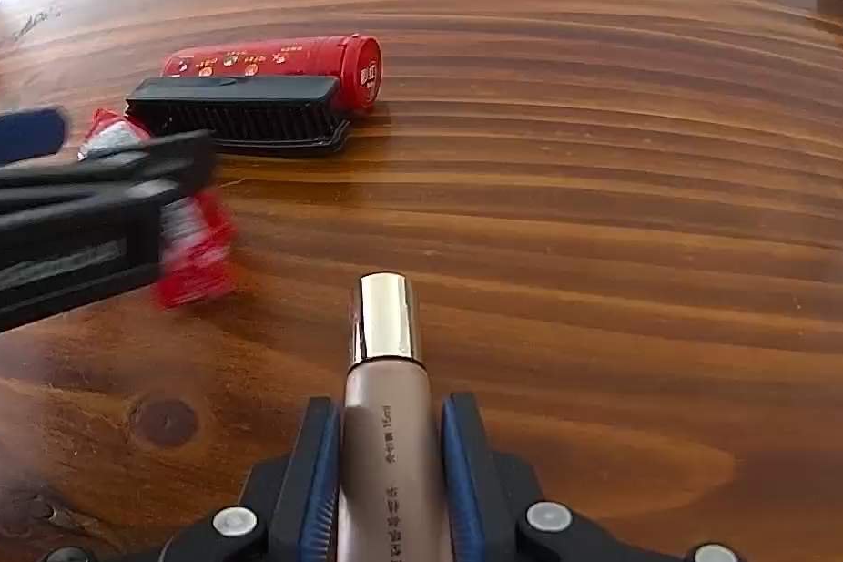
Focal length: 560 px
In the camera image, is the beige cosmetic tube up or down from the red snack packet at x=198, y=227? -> down
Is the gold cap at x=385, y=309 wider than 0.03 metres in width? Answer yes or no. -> No.
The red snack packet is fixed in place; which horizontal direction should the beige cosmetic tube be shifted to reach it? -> left
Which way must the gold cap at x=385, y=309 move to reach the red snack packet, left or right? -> left
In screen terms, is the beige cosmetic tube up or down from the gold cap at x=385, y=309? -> down
